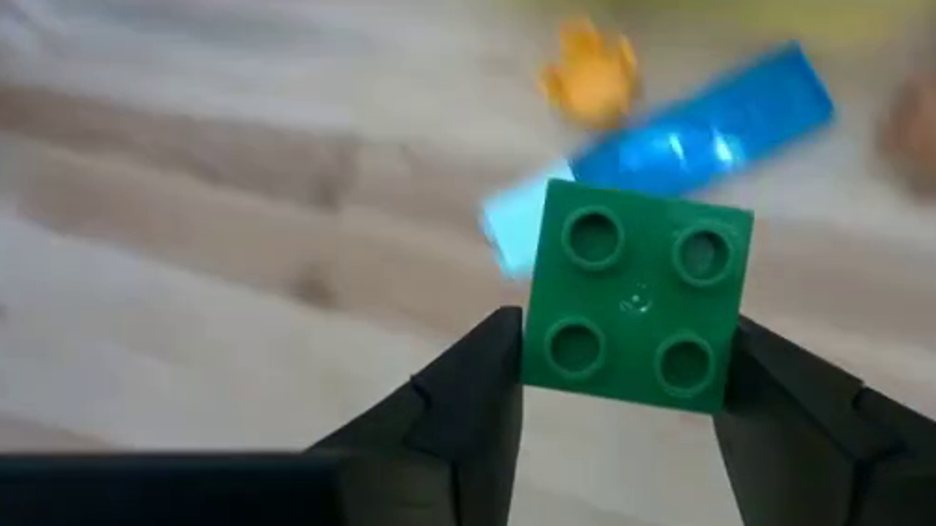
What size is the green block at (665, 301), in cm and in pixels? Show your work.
Real size ≈ 3.0 cm
Endpoints: (532, 279), (739, 314)
Apparent size = √((739 - 532)² + (314 - 279)²) = 210 px
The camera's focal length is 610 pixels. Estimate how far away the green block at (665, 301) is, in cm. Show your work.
Distance from the camera = focal length · real size / apparent size = 610 · 3.0 / 210 = 8.7 cm
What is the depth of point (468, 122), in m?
0.264
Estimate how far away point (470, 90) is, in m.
0.265
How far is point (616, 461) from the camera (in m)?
0.232
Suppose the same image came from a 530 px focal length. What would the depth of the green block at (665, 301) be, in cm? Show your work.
Distance from the camera = focal length · real size / apparent size = 530 · 3.0 / 210 = 7.6 cm
